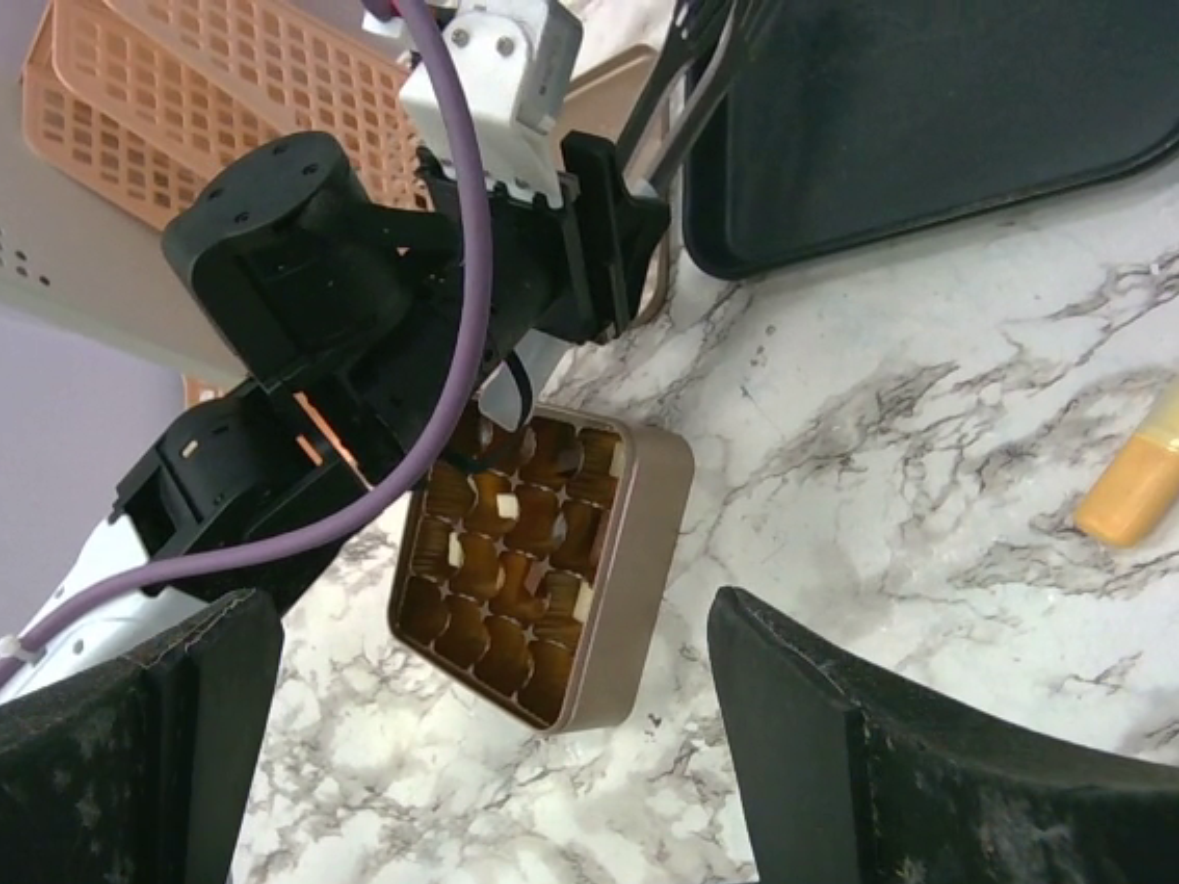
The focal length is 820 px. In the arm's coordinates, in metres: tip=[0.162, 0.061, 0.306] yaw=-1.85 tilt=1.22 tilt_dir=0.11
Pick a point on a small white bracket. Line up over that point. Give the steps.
Small white bracket: pixel (508, 46)
Where the gripper would land: (1015, 628)
Gap right in the picture ≈ -0.066 m
Gap up in the picture ≈ 0.197 m
Picture right, in the arm's axes = (cos(yaw), sin(yaw)) = (cos(-1.85), sin(-1.85)) = (-0.276, -0.961)
Picture up, in the arm's axes = (-sin(yaw), cos(yaw)) = (0.961, -0.276)
Move = gap right × picture right + gap up × picture up = -0.066 × (-0.276, -0.961) + 0.197 × (0.961, -0.276) = (0.208, 0.009) m
Goal = tip + move = (0.162, 0.061) + (0.208, 0.009) = (0.370, 0.070) m
Distance to move = √(0.208² + 0.009²) = 0.208 m
Already lined up (within 0.02 m)? 0.208 ≥ 0.02, so no
